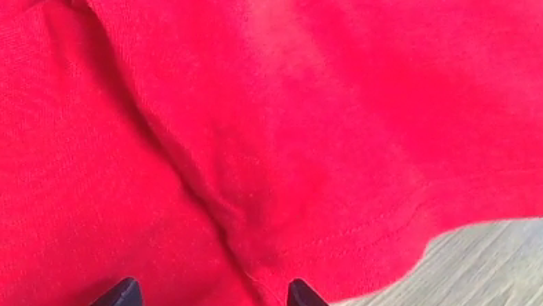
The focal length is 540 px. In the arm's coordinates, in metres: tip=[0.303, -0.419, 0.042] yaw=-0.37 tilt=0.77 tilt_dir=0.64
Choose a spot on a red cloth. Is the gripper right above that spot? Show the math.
Red cloth: pixel (217, 94)
Going straight down, the gripper lands at: (188, 272)
Offset right in the image ≈ 0.004 m
Offset up in the image ≈ 0.052 m
Image right, in the arm's axes = (cos(yaw), sin(yaw)) = (cos(-0.37), sin(-0.37)) = (0.932, -0.362)
Image up, in the arm's axes = (-sin(yaw), cos(yaw)) = (0.362, 0.932)
Move = offset right · image right + offset up · image up = 0.004 · (0.932, -0.362) + 0.052 · (0.362, 0.932) = (0.023, 0.047) m
Target = tip + move = (0.303, -0.419) + (0.023, 0.047) = (0.326, -0.372) m
Distance to move = √(0.023² + 0.047²) = 0.052 m
Lined up (within 0.02 m)? 0.052 ≥ 0.02, so no
